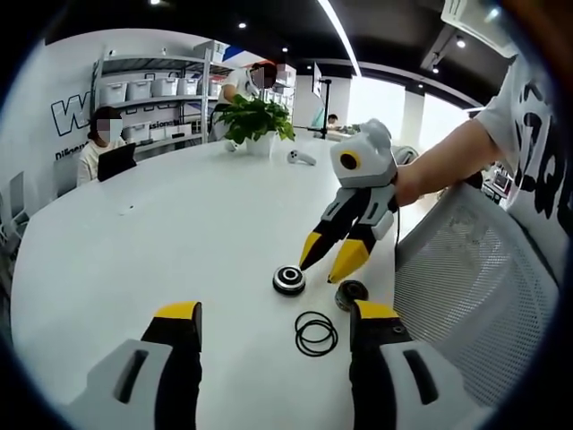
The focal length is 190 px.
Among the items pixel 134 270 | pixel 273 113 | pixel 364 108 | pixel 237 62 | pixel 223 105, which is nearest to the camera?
pixel 134 270

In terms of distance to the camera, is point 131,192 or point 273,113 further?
point 273,113

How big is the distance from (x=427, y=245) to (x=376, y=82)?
18.410 feet

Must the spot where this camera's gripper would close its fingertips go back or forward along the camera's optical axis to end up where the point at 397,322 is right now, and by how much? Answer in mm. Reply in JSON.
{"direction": "back", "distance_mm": 39}

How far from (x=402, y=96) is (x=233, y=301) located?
19.059ft

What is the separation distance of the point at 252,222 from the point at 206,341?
9.61 inches

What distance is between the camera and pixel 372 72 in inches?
141.03

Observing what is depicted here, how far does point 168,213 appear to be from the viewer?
37.0 centimetres

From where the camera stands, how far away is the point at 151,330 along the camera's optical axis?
62 millimetres

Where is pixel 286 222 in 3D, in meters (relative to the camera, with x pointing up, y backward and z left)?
(-0.009, -0.378, -0.006)

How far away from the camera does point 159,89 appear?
1.37 metres

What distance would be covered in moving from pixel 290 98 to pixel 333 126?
4.153 ft

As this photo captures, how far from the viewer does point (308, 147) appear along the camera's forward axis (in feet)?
4.02

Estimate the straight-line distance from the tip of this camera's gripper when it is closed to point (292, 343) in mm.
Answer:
92

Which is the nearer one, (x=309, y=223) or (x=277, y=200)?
(x=309, y=223)

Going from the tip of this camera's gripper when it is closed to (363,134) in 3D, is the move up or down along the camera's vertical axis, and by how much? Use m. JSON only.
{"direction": "up", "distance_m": 0.159}

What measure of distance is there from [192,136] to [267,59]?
3004 mm

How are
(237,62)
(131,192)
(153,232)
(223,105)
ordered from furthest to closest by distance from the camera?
(237,62)
(223,105)
(131,192)
(153,232)

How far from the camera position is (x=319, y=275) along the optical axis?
0.856 ft

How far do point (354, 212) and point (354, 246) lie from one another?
8.2cm

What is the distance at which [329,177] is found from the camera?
66.0 centimetres

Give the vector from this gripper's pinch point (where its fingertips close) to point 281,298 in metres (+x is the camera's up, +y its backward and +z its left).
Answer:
(-0.042, -0.107, 0.006)

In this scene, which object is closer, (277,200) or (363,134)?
(363,134)

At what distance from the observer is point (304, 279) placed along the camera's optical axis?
0.760 feet

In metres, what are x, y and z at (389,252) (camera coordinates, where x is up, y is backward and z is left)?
(-0.065, -0.317, -0.200)

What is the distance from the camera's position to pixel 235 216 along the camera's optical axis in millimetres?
384

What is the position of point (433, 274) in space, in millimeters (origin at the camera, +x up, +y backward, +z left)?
(-86, -212, -228)
